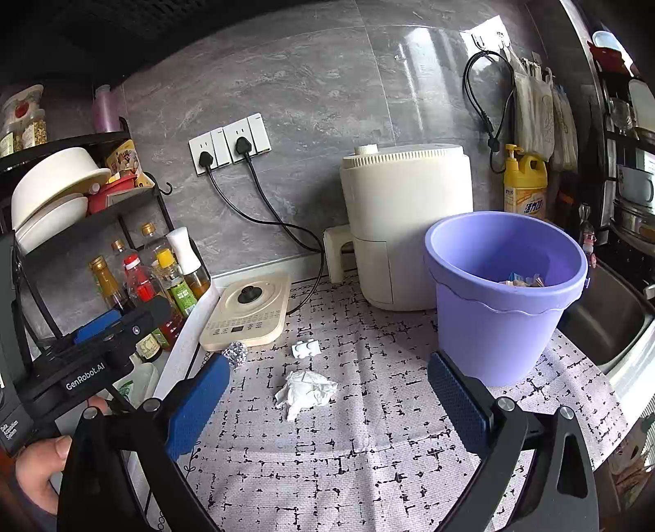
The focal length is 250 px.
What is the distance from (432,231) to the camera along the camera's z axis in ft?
0.884

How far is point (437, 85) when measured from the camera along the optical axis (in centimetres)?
39.3

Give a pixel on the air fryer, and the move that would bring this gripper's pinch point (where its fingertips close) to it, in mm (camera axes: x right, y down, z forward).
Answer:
(405, 221), offset (103, -117, 192)

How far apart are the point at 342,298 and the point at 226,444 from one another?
0.335m

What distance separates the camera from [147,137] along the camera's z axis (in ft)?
1.351

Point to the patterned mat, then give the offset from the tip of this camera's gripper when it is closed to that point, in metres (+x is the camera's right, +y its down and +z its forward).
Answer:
[368, 470], offset (0.042, 0.160, 0.075)

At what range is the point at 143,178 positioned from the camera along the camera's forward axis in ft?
1.401

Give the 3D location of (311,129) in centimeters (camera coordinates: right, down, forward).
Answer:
(-3.2, -31.3, 45.1)

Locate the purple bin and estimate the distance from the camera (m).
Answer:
(508,303), 0.159 m

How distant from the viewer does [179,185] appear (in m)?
0.486

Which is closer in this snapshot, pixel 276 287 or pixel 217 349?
pixel 217 349

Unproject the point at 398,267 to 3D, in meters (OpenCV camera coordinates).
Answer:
(0.105, -0.020, 0.360)

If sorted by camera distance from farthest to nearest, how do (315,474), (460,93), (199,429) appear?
(460,93) > (315,474) > (199,429)

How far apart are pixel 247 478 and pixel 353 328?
0.283 m

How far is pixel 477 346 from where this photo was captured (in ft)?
0.711

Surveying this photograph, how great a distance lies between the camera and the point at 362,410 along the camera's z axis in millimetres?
277

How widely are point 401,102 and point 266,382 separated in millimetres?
593

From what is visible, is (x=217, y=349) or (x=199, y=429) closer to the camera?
(x=199, y=429)

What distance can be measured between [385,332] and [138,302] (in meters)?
0.470

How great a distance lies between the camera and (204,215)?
52.8cm
